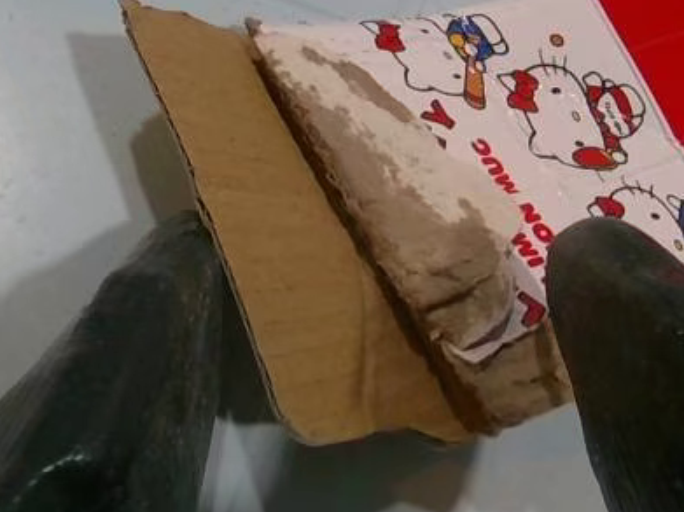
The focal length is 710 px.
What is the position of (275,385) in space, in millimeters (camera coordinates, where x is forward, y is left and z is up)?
(87, 8, -16)

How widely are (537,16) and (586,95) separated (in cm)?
2.2

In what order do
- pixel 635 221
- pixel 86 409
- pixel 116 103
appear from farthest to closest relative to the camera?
1. pixel 635 221
2. pixel 116 103
3. pixel 86 409

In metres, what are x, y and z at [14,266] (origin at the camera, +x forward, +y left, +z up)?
(0.097, 0.045, -0.001)

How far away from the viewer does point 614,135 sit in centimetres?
15.1

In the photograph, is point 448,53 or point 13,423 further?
point 448,53

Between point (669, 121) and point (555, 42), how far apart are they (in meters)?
0.031

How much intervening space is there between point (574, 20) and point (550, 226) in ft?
0.202

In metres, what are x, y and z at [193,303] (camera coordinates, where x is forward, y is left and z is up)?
(0.086, 0.018, -0.006)

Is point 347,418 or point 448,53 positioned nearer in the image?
point 347,418

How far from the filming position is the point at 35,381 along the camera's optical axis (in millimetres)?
69

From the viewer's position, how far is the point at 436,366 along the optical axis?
4.22 inches

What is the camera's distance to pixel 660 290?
0.076m

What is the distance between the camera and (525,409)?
4.11 inches

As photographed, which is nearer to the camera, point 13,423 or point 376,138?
point 13,423

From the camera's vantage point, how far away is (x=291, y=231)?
102 mm

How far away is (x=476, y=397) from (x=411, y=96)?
59 mm

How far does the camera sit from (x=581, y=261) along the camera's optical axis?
0.313 feet

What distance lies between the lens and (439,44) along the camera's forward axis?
0.144 meters

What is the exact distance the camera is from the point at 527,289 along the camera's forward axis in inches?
4.48

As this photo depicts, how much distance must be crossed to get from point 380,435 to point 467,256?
0.030 metres

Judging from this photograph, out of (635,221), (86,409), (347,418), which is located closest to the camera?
(86,409)

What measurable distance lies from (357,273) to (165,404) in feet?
0.140
